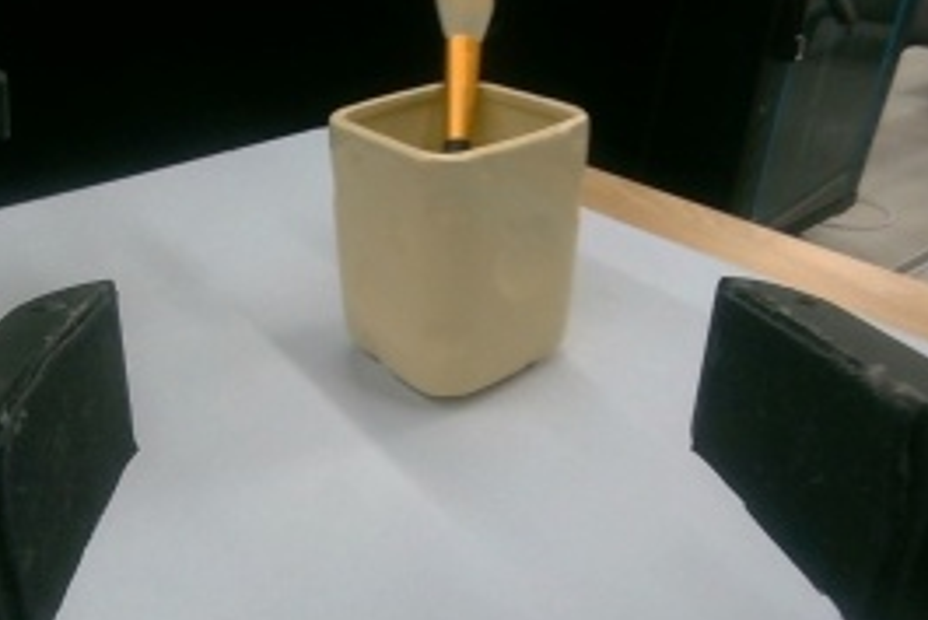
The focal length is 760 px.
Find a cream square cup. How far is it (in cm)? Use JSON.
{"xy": [456, 222], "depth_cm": 27.5}
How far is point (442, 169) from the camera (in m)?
0.26
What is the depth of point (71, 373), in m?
0.08
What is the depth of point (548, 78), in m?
1.23
